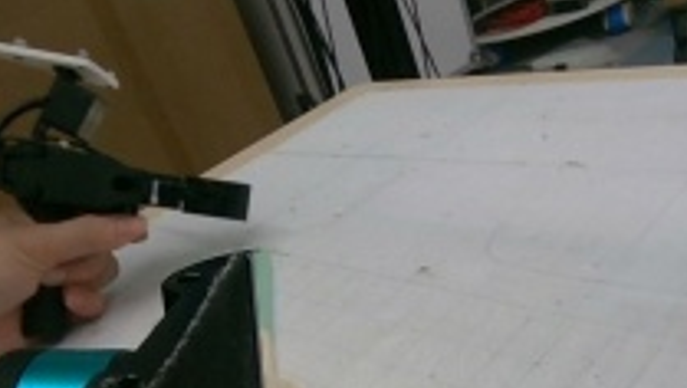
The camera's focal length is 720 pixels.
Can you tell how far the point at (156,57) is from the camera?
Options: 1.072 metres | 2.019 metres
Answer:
2.019 metres
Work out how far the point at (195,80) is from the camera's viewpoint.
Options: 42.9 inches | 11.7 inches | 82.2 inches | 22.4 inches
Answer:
82.2 inches
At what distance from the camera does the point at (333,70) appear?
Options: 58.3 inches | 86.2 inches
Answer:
58.3 inches
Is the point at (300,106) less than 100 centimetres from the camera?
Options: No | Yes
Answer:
No
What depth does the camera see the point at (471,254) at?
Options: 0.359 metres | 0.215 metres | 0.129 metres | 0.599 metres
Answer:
0.359 metres
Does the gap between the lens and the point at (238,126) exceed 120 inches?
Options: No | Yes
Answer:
No
